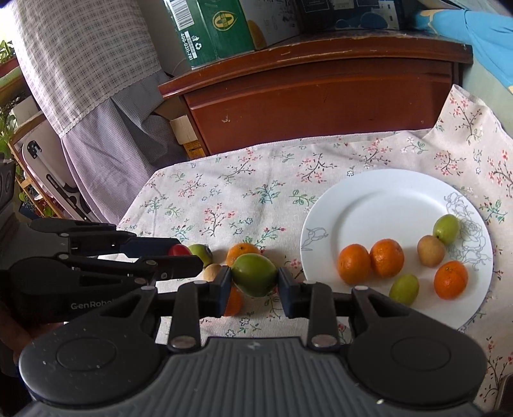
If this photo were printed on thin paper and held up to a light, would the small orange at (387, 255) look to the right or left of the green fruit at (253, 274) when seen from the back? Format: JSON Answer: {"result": "left"}
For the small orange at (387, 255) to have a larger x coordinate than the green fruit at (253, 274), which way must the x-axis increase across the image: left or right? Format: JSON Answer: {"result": "right"}
